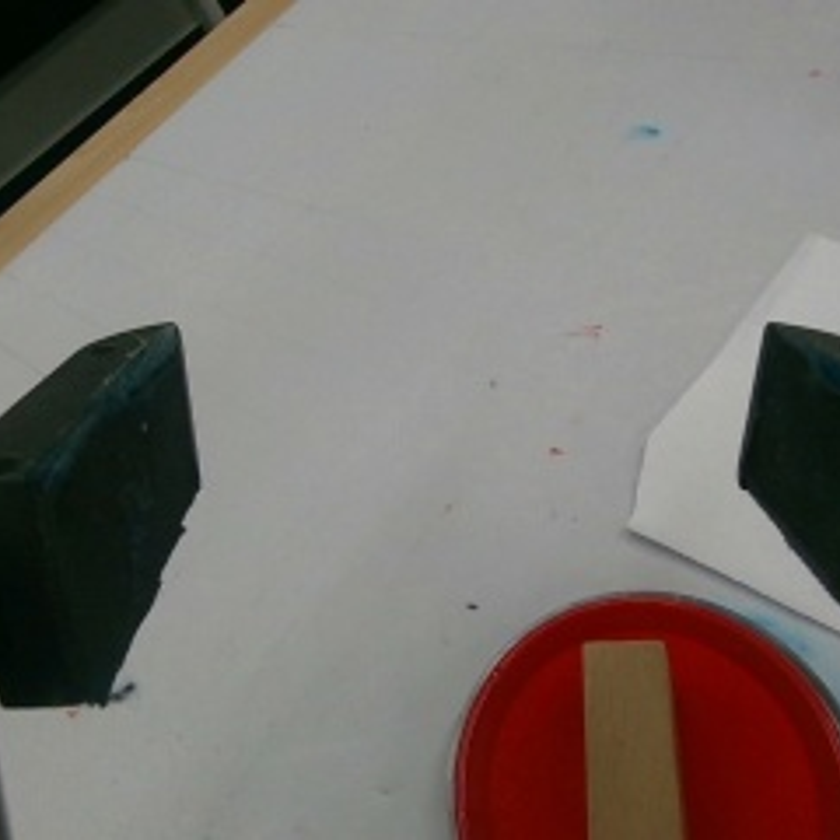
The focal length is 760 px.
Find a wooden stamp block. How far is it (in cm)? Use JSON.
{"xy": [631, 736], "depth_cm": 13.0}
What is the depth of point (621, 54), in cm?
31.1
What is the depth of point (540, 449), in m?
0.21
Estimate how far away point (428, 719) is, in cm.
18.1
